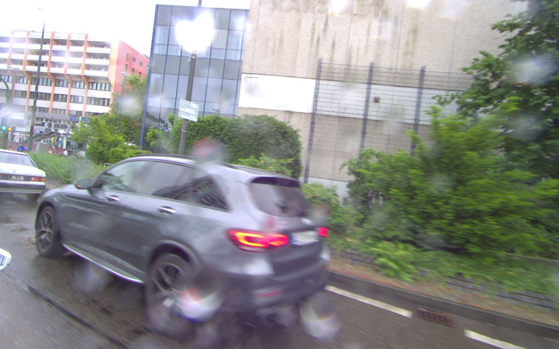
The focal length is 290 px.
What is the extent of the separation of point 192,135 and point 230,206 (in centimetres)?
1253

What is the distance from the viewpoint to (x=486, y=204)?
5117mm

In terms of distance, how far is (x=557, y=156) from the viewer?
944 centimetres

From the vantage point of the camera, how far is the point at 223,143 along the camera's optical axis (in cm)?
1353

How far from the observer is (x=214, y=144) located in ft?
44.3

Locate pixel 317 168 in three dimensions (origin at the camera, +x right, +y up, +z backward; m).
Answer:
(1.81, 0.63, -14.07)

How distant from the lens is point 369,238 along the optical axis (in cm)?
619

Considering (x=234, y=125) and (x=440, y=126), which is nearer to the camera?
(x=440, y=126)

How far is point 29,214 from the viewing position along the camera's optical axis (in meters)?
6.83

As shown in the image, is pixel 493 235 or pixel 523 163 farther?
pixel 523 163

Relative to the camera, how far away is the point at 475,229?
16.8 ft

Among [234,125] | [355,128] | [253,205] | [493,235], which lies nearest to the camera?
[253,205]

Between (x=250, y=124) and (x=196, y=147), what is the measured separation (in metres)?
3.66

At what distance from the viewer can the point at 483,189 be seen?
18.2 ft

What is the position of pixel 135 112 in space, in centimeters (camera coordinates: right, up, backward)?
(-2365, 1099, -4682)

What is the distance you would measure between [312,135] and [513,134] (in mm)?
7677

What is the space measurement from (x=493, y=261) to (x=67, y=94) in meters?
93.4

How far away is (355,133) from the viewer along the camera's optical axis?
13812mm

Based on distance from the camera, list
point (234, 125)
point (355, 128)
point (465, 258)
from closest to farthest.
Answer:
point (465, 258) → point (234, 125) → point (355, 128)

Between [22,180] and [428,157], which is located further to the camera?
[22,180]

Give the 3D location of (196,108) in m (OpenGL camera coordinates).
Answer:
(-3.12, 2.62, -10.62)

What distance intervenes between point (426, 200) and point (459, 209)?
554mm

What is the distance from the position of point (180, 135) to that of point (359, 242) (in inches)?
445
